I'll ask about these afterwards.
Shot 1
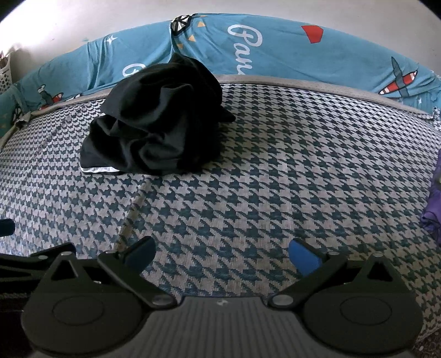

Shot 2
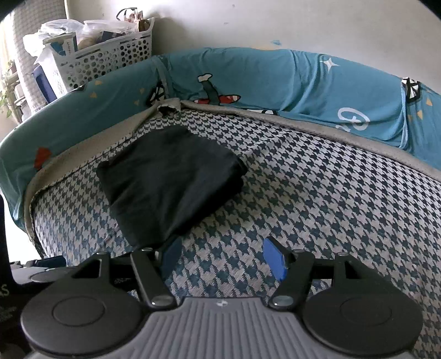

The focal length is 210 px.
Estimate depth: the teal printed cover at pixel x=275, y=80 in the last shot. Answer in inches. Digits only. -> 17.1
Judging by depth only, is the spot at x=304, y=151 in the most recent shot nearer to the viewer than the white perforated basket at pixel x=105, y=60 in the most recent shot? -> yes
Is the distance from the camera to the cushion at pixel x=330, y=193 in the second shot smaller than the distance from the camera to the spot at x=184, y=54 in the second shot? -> yes
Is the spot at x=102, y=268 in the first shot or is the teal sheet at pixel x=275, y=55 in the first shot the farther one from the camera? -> teal sheet at pixel x=275, y=55 in the first shot
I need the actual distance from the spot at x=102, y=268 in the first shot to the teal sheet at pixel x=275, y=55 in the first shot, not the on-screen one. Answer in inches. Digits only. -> 20.6
